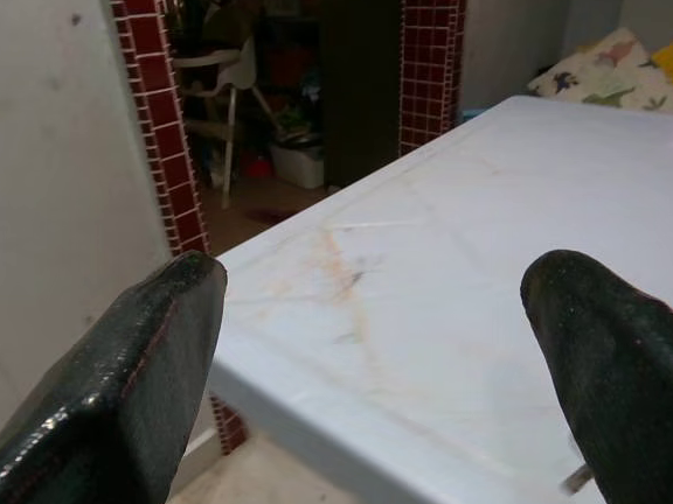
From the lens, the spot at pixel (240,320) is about 33.9 cm away.
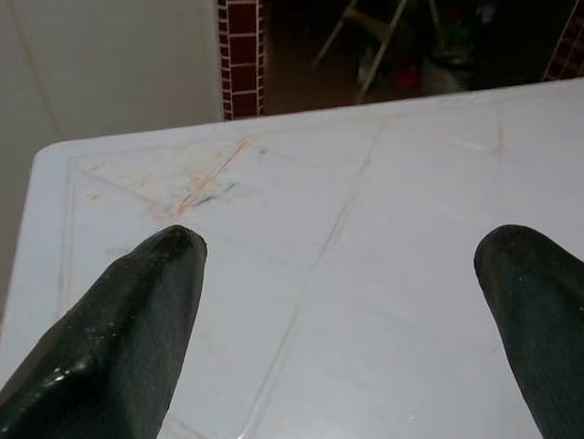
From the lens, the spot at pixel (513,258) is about 8.7 cm away.
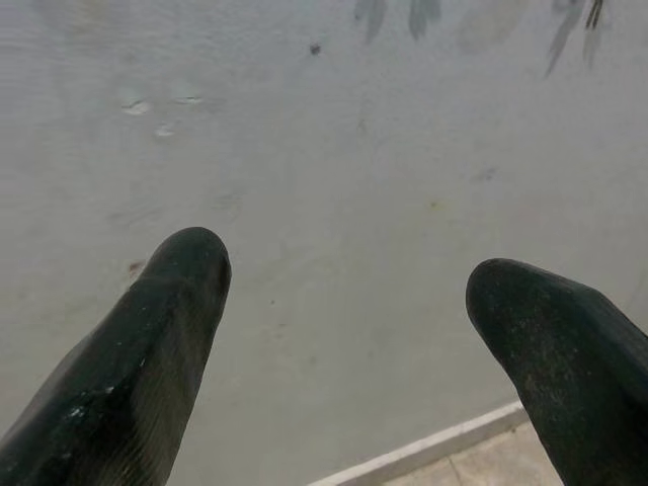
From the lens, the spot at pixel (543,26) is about 41.5 cm away.
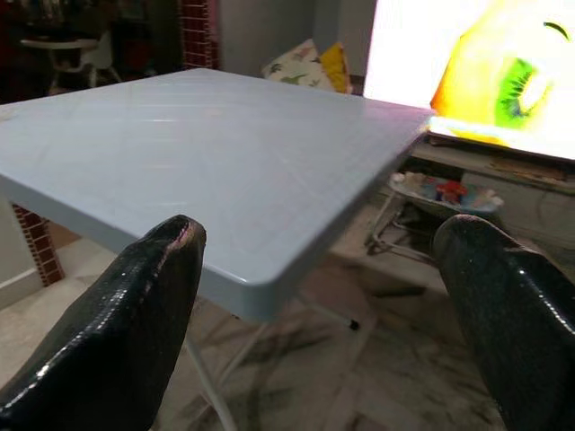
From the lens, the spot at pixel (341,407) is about 94.2 cm away.
